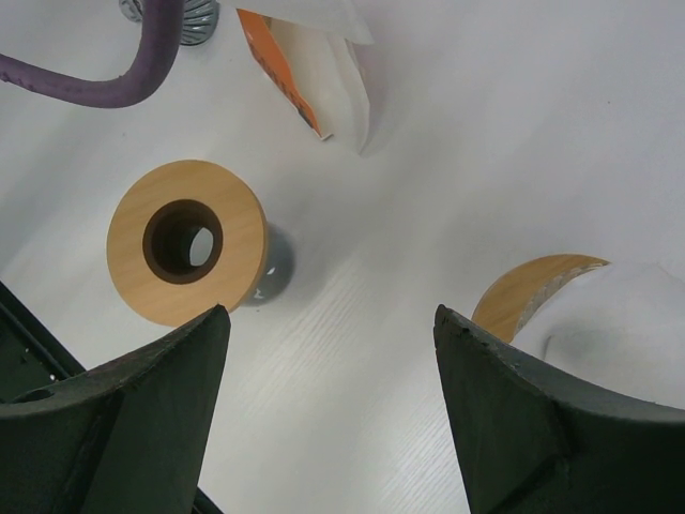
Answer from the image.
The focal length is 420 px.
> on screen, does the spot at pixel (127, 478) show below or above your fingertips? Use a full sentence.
The spot at pixel (127, 478) appears below the fingertips in the camera image.
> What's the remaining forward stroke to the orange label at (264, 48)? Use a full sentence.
The remaining forward travel before the fingers are even with the orange label at (264, 48) is 32 cm.
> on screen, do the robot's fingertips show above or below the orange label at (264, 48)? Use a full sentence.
In the photo, the robot's fingertips are below the orange label at (264, 48).
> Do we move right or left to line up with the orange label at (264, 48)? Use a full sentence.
From the hand's current position, the orange label at (264, 48) is to the left.
